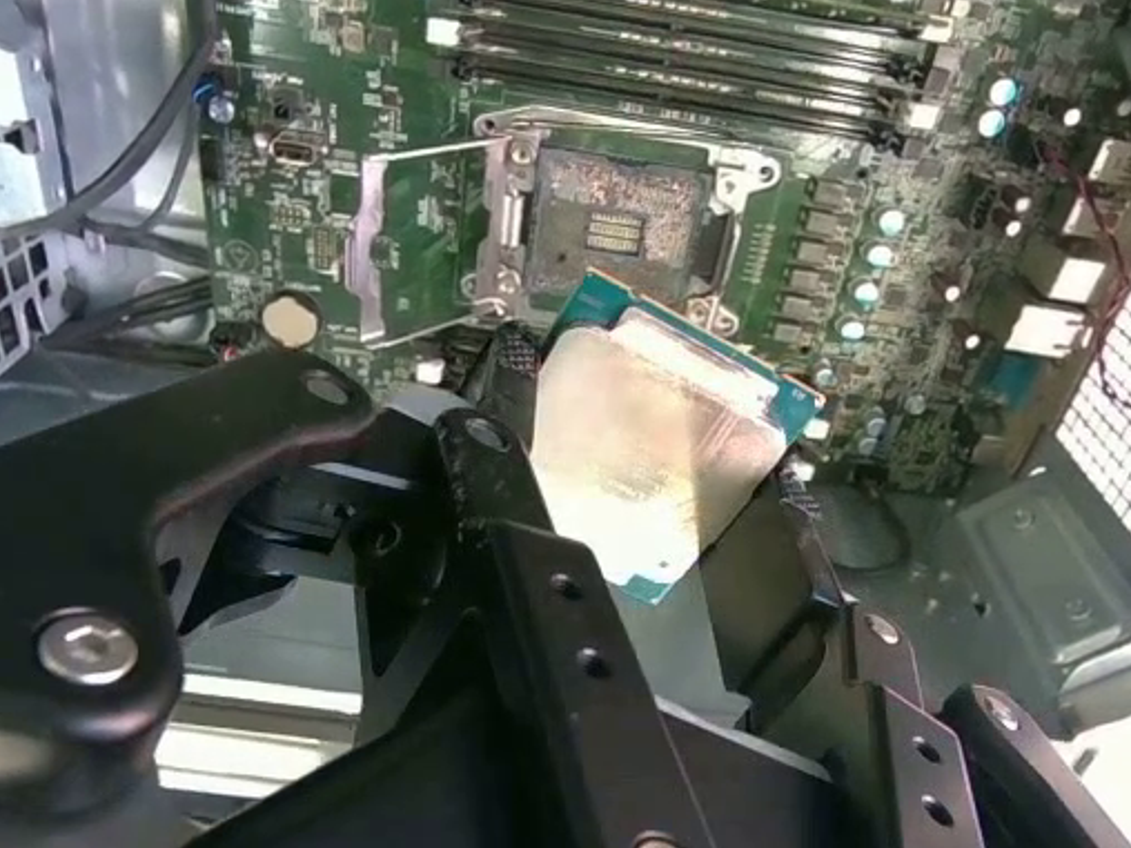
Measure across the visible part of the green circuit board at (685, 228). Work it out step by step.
Physical size: about 28.9 cm
Edge pixels: (210, 228), (1043, 228)
Size in pixels = 1043 - 210 = 833 px
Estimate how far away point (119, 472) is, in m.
0.076
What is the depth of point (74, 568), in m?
0.066
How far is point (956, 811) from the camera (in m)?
0.085
